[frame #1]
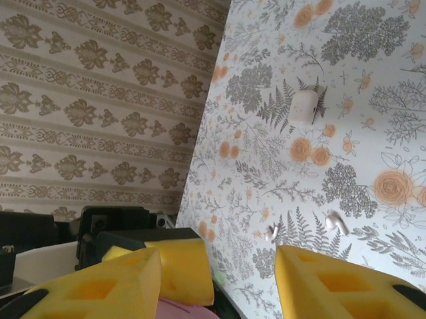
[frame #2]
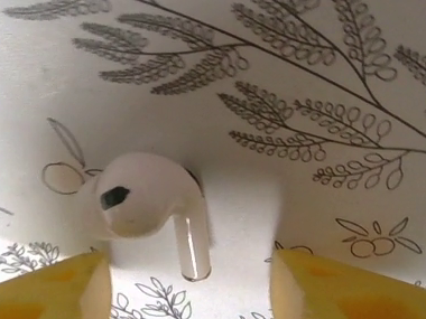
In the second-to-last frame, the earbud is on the right.
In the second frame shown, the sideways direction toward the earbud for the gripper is left.
